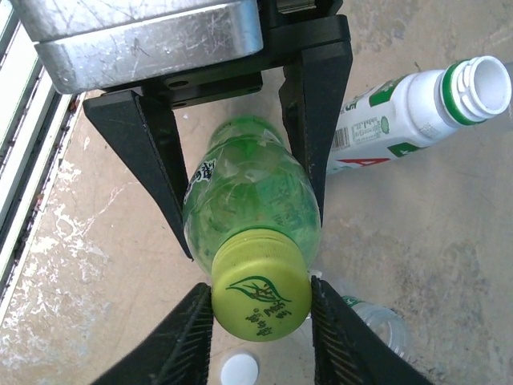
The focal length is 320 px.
Which should be considered closer to the gripper's fingertips, the yellow-green cap located at [260, 288] or the translucent green bottle located at [252, 220]?

The yellow-green cap.

Answer with one object name: which is farther from the gripper's fingertips, the white cap located at [239, 370] or the white bottle located at [406, 114]?

The white cap.

